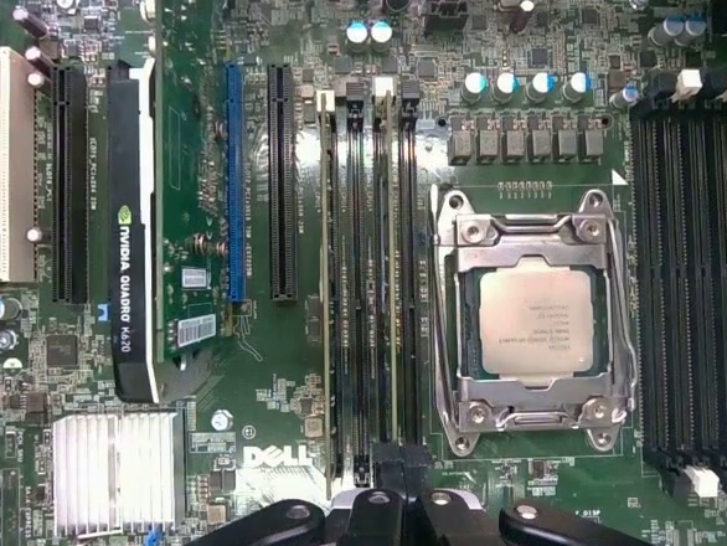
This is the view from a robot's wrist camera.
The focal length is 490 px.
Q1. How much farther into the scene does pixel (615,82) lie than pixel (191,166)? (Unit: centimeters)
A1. 5.2 cm

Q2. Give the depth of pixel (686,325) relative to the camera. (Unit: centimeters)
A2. 19.0 cm

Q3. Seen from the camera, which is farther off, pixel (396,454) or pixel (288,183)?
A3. pixel (288,183)

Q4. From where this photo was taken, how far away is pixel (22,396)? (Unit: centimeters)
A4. 18.8 cm

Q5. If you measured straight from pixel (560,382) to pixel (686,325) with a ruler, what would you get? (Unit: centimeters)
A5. 5.7 cm

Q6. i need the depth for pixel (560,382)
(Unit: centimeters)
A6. 18.5 cm

